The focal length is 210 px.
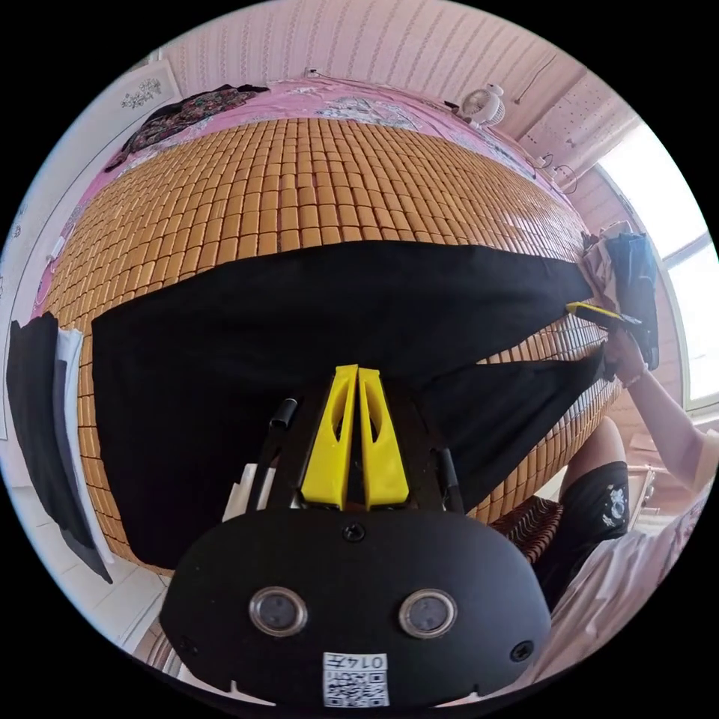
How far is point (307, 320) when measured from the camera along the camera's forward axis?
0.18 meters

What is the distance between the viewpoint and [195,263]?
0.17m

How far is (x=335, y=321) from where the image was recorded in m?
0.18

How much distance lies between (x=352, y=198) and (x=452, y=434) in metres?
0.31

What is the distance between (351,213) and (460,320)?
18.3cm

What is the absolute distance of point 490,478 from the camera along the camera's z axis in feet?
0.63

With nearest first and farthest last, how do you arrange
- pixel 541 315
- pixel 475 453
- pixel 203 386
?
pixel 203 386
pixel 475 453
pixel 541 315

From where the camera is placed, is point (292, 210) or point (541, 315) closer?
point (292, 210)

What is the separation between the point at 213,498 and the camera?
135 millimetres

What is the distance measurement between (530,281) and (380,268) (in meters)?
0.28

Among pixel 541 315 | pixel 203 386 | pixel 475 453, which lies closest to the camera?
pixel 203 386

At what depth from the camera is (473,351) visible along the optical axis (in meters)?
0.21

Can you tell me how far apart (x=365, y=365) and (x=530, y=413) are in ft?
0.75

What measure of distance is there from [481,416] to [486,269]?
19.7 centimetres

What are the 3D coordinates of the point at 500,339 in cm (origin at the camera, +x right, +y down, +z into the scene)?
(17.0, -3.4, 22.7)

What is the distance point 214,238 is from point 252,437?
0.22 metres

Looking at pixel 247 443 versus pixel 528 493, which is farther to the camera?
pixel 528 493

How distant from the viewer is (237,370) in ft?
0.51

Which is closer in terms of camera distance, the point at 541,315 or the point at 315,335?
the point at 315,335

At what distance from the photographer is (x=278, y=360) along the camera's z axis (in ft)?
0.55

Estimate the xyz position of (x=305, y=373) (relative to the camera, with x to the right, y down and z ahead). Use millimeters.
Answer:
(-47, 5, 170)

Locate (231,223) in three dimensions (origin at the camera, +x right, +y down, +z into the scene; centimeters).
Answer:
(-15.5, -16.9, 18.4)

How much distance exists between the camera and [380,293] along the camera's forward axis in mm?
198
